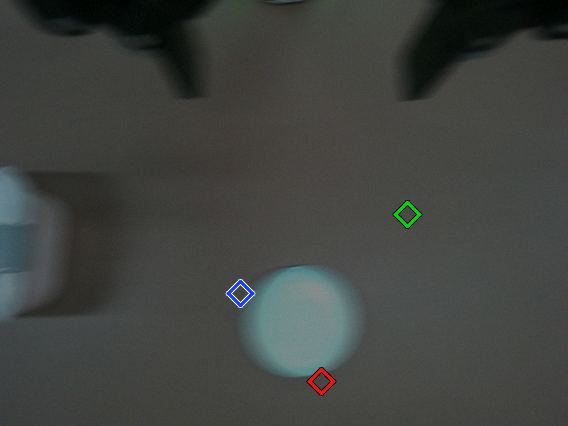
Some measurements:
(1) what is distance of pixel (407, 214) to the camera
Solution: Pixel (407, 214) sits about 649 mm away.
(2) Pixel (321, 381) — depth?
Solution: About 597 mm from the camera.
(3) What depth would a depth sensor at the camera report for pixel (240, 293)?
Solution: The depth is 615 mm.
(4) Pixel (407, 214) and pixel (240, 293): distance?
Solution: The distance is about 345 mm.
